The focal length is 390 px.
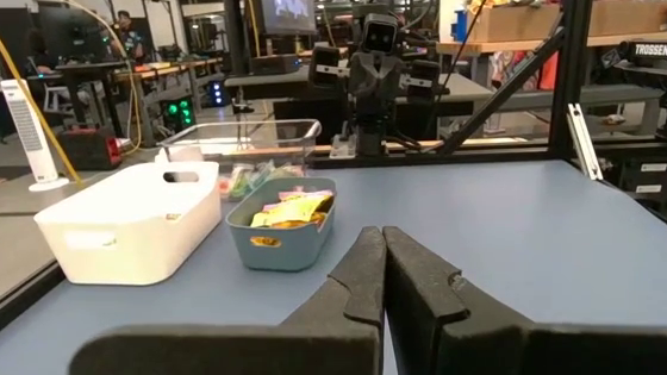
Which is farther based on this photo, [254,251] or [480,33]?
[480,33]

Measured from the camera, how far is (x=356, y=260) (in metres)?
0.08

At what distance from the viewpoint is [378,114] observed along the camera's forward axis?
28.78 inches

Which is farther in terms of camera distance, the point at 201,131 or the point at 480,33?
the point at 480,33

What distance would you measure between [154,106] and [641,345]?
5261 millimetres

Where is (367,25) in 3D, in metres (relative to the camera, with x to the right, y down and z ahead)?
(0.050, -0.237, 0.561)

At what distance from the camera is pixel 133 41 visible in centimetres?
419.7

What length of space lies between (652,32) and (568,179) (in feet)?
7.17

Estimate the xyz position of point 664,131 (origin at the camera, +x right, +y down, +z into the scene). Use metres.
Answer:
(0.661, -0.112, 0.741)

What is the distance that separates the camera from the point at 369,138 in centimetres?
74.9

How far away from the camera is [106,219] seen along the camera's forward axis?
15.62 inches

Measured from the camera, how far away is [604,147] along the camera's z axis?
71.7 centimetres

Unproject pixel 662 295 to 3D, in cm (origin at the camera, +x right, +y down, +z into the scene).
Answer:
(30.4, 10.0, 34.3)

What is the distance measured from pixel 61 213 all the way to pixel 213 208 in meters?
0.17

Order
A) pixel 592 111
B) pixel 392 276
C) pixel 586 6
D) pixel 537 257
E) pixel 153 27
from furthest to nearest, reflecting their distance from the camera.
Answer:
pixel 153 27 > pixel 592 111 > pixel 586 6 > pixel 537 257 > pixel 392 276

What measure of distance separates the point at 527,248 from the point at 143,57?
15.539 ft

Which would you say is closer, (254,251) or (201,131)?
(254,251)

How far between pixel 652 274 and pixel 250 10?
114.4cm

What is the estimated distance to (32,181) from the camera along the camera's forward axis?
11.895 feet

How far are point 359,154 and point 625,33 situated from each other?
212.9 cm

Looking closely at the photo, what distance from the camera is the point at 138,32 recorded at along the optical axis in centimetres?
437.2

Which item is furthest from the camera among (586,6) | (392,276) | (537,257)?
(586,6)

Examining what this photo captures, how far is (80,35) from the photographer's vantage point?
12.393 ft
